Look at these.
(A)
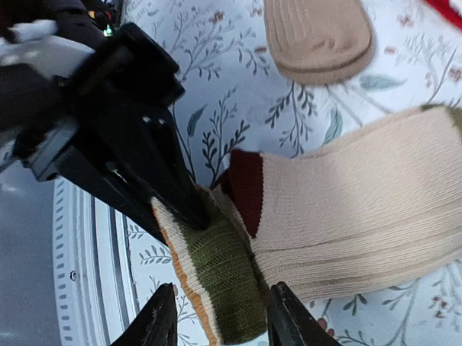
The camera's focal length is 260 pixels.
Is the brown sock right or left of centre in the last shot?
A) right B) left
A

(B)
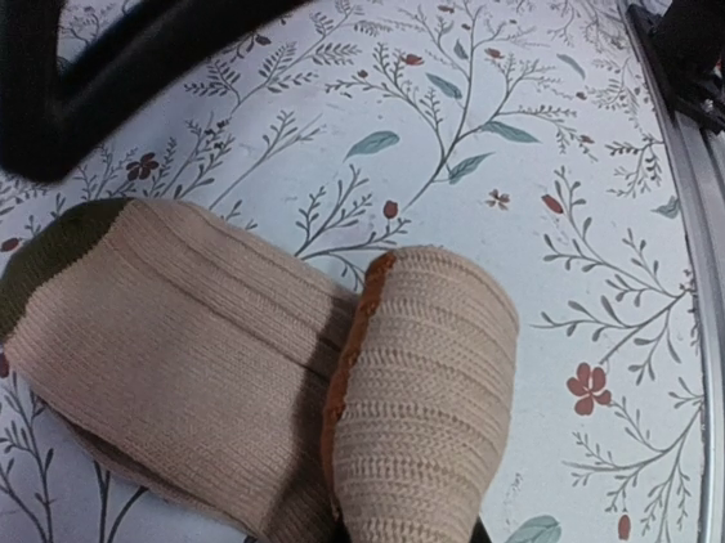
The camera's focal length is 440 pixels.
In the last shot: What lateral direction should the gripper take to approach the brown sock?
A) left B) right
A

